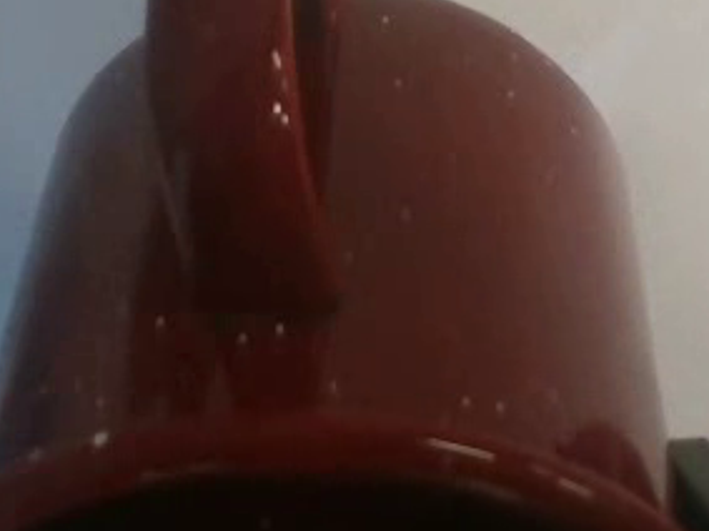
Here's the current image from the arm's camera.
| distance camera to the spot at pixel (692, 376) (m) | 0.307 |
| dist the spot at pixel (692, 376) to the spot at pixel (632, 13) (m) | 0.077 |
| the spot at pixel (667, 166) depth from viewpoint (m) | 0.291 |
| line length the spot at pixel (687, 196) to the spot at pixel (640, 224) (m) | 0.010 |
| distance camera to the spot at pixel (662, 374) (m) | 0.308 |
